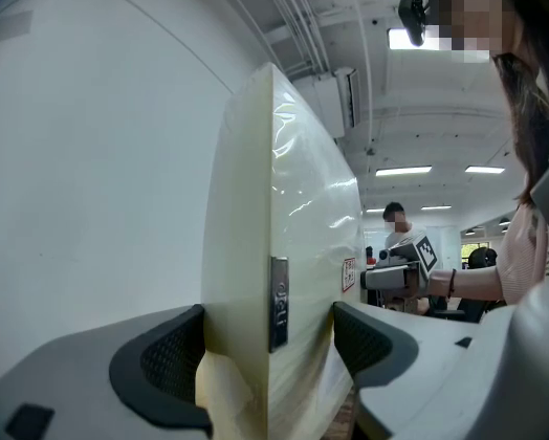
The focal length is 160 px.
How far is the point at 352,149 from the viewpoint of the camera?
123.83 inches

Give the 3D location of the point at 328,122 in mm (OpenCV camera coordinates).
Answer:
(719, -1327, 1888)

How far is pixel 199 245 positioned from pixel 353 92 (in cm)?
213.7

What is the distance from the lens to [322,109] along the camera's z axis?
5.595 ft

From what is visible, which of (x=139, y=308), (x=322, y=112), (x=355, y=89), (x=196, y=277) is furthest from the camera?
(x=322, y=112)

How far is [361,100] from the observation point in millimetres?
1662

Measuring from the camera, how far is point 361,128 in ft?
8.217

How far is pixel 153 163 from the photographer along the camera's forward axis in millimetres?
483

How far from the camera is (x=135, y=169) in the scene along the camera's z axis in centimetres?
42.4

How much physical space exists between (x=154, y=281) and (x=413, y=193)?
736.8 cm

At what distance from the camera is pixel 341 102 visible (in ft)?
5.218

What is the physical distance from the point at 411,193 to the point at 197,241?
7122 millimetres

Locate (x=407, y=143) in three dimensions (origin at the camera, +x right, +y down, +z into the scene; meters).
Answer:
(3.003, -1.795, 2.784)

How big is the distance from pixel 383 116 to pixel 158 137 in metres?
3.379

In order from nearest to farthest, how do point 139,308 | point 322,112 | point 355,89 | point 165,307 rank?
point 139,308
point 165,307
point 355,89
point 322,112

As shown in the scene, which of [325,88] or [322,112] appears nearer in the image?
[325,88]

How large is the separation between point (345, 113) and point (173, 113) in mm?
2038

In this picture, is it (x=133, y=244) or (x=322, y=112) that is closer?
(x=133, y=244)

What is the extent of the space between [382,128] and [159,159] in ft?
12.186

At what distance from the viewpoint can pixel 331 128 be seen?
1983 mm

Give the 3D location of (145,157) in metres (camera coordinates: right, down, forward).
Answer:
(-0.457, -0.225, 0.452)

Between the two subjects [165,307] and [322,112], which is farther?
[322,112]

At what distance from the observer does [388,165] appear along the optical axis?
3.252 meters
